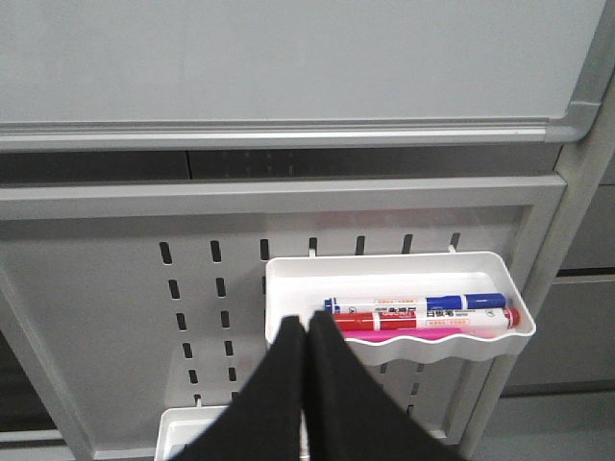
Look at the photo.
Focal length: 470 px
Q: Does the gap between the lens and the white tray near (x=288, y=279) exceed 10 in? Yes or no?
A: Yes.
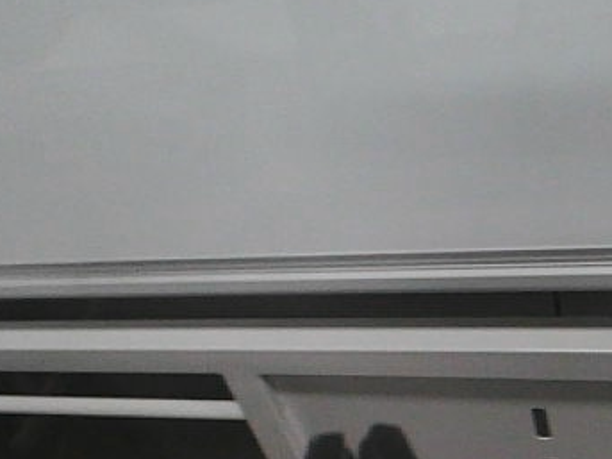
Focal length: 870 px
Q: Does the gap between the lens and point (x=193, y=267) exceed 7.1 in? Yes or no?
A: Yes.
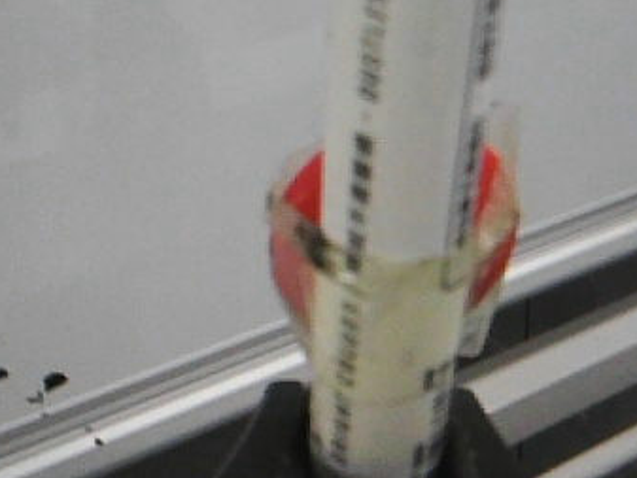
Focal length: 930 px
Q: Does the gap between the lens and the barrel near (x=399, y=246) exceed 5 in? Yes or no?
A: No.
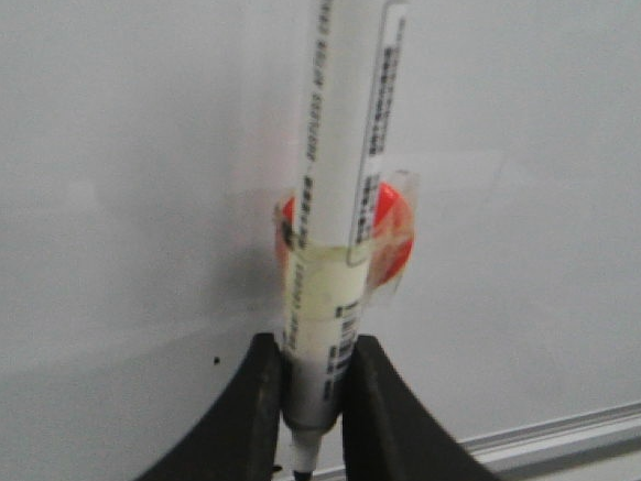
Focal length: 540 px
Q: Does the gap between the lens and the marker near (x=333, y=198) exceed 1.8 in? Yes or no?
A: Yes.
